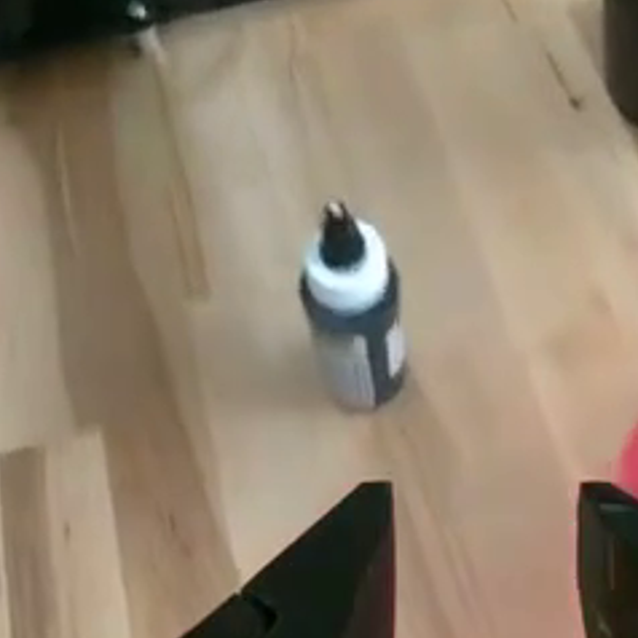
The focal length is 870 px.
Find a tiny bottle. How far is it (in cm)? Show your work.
Position in the image: (352, 296)
Opposite edges: (307, 309), (398, 301)
Span in the image = √((398 − 307)² + (309 − 301)²) = 91 px
Physical span ≈ 3.1 cm
Depth = focal length × physical span ÷ span in the image = 870 × 3.1 ÷ 91 = 29.6 cm
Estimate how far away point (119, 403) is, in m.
0.366
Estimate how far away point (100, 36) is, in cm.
45.0
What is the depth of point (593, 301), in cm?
38.1
